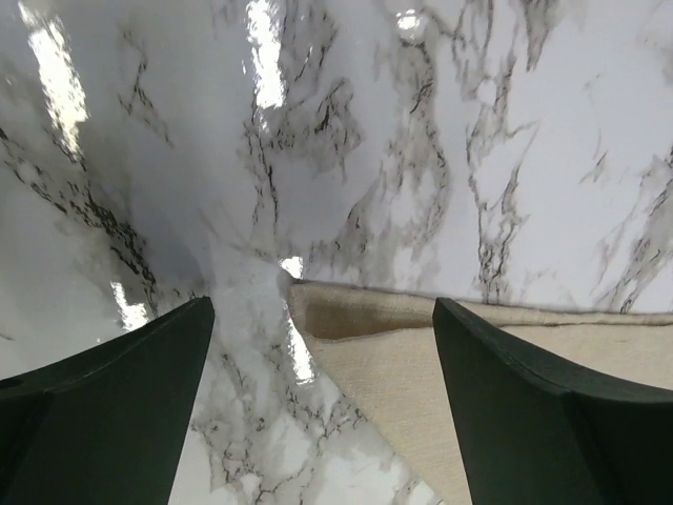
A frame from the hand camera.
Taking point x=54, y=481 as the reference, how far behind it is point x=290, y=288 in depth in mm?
96 mm
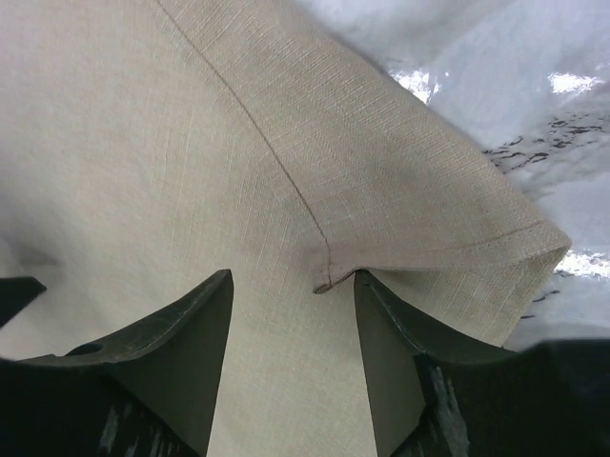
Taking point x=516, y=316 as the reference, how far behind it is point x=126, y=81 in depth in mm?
42 mm
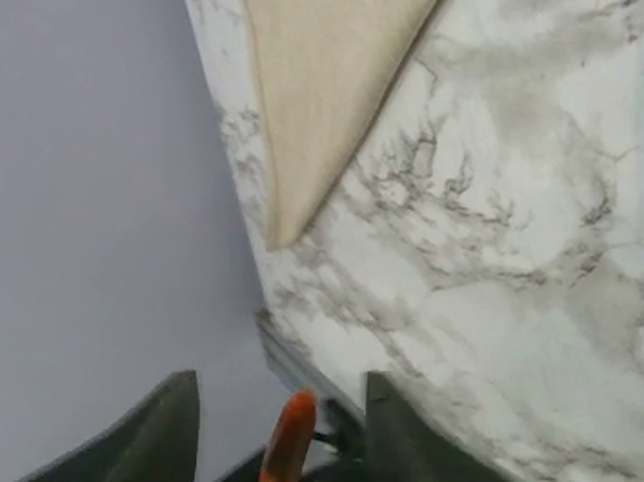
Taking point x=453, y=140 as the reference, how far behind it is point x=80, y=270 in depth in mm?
394 mm
